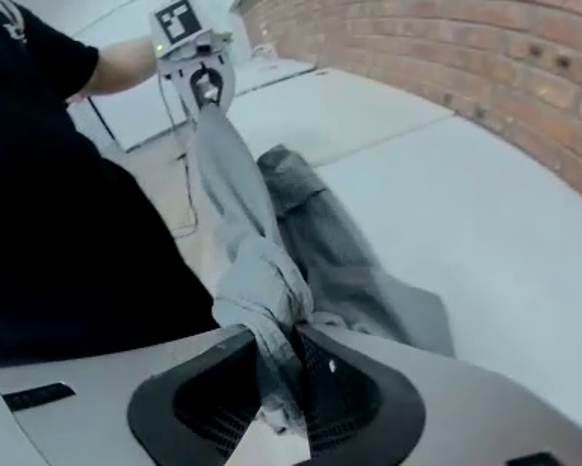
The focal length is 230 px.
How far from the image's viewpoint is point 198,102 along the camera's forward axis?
310 mm

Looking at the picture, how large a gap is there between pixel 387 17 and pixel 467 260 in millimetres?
757

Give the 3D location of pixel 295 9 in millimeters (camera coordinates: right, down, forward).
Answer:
(40, -1334, 1010)

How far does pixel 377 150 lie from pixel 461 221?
0.812 ft

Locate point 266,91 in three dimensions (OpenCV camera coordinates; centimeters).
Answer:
(-11.4, -68.1, 97.5)

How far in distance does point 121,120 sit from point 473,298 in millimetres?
4481

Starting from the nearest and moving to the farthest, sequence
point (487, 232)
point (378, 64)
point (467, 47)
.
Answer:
point (487, 232)
point (467, 47)
point (378, 64)

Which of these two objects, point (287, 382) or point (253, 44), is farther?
point (253, 44)

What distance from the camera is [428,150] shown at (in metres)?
0.439

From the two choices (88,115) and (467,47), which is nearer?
(467,47)

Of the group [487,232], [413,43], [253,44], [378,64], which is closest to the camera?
[487,232]

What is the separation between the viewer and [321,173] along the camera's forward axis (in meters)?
0.476

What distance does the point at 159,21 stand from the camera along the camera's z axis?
203 mm

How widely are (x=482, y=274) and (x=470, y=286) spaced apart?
0.029 metres

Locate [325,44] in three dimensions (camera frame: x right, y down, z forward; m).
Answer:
(0.186, -0.951, 0.935)

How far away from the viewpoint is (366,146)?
50.0 cm

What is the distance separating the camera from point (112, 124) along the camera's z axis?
9.676ft

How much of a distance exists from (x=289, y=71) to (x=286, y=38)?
0.504 m

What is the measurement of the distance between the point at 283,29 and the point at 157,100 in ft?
8.527

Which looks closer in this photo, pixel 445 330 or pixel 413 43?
pixel 445 330

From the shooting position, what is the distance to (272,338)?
0.339 ft

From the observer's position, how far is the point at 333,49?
904 millimetres

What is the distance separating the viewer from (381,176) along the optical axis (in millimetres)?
427
